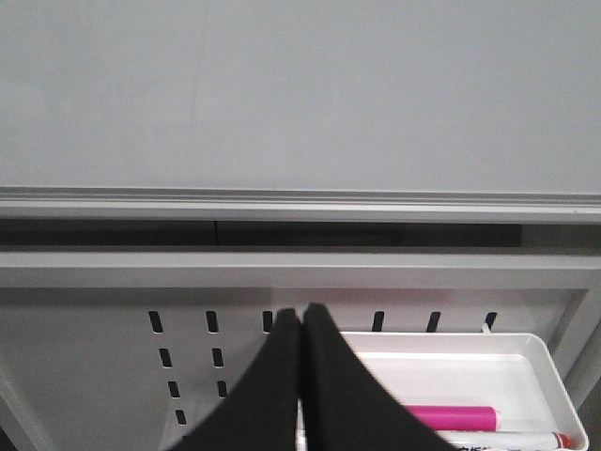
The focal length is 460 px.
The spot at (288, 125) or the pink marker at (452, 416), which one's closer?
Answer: That would be the spot at (288, 125).
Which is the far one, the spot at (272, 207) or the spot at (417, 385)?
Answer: It would be the spot at (417, 385).
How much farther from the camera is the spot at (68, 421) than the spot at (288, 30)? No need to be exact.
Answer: The spot at (68, 421) sits 196 millimetres further back.
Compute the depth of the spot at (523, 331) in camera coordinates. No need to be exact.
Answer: That's 345 millimetres.
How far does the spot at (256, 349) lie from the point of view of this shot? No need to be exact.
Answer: It's roughly 353 millimetres from the lens.
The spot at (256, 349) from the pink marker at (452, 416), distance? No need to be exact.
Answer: Best guess: 145 millimetres.
